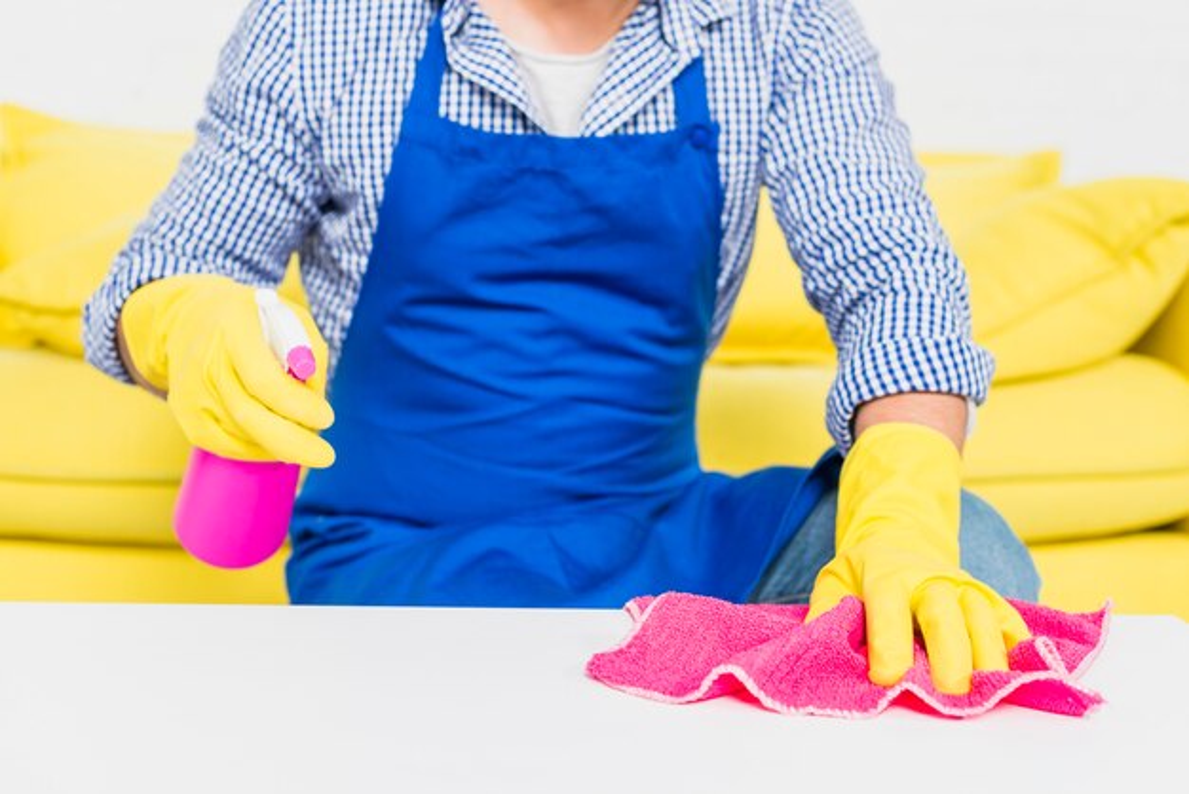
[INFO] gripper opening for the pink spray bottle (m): 0.08
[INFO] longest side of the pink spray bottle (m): 0.19
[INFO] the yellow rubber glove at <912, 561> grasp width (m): 0.11
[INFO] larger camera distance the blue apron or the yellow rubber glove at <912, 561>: blue apron
